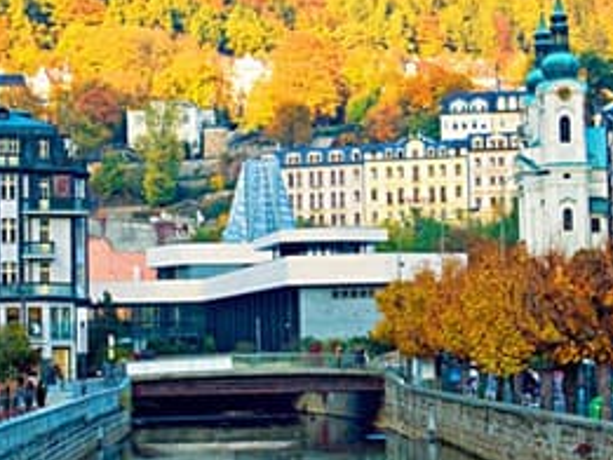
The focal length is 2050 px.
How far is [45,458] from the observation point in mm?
68381

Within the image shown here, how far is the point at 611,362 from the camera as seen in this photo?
195ft

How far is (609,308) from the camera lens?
193 feet

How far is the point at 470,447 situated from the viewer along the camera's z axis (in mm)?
79424

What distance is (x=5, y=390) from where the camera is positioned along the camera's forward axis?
73.5 metres

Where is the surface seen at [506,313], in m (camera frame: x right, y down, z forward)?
(7.18, 3.00, 73.89)

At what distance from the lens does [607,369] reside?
60233 millimetres

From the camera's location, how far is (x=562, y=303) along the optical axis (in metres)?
62.0

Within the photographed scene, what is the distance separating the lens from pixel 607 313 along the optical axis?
194 feet

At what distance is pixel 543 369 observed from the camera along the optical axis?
6996 cm
